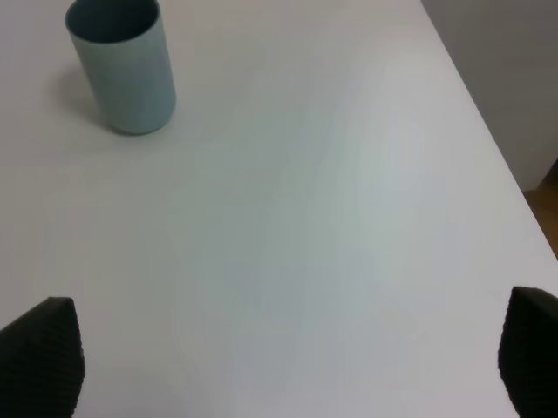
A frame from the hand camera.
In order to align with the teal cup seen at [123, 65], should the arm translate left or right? left
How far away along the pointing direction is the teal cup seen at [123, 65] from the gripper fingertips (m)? roughly 0.317 m
